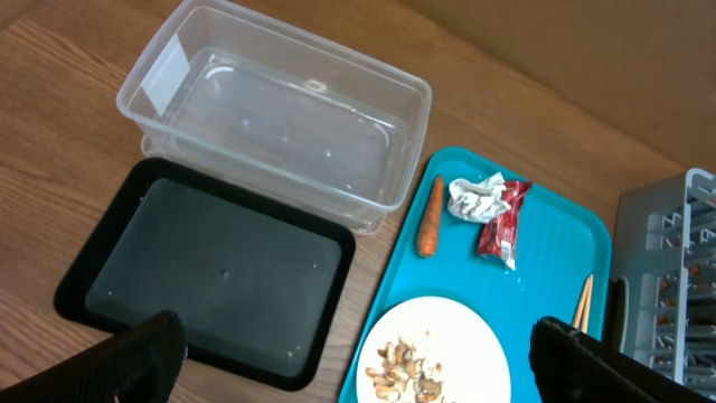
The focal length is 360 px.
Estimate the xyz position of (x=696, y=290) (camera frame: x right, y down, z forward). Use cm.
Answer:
(45.7, 11.8, 48.9)

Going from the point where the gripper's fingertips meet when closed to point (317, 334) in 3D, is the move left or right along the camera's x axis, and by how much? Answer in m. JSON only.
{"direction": "left", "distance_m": 0.048}

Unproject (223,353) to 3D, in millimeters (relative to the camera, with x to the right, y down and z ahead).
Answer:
(-149, 164, 395)

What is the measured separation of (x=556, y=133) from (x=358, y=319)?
0.460 m

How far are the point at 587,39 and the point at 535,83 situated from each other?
0.108 m

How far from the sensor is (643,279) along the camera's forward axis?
490 millimetres

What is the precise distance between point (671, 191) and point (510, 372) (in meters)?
0.347

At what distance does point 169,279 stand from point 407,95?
36.4cm

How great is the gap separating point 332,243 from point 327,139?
0.150m

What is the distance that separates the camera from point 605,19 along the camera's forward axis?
516 millimetres

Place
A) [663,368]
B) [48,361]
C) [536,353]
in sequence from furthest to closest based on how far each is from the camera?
[663,368] → [48,361] → [536,353]

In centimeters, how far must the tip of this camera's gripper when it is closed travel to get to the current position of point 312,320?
35.1

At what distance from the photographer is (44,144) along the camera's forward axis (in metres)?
0.425

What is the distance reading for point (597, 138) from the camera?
63.5 centimetres

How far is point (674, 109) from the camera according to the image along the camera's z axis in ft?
1.895

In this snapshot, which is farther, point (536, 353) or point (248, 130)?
point (248, 130)

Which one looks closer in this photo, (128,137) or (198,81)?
(128,137)

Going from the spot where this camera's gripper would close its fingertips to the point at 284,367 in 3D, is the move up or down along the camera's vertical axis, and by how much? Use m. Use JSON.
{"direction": "down", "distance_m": 0.149}

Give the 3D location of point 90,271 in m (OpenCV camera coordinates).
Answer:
(-0.288, 0.073, 0.384)

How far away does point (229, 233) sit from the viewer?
43.9 centimetres

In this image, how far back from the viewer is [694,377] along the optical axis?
47.2 centimetres

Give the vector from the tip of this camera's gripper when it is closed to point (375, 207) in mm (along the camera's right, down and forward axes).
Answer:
(18, -29, 300)

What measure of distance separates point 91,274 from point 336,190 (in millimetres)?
278

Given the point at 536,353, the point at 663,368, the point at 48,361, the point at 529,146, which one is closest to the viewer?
the point at 536,353

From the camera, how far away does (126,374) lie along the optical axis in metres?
0.073

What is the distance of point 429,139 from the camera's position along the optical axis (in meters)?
0.553

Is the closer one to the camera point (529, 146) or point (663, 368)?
point (663, 368)
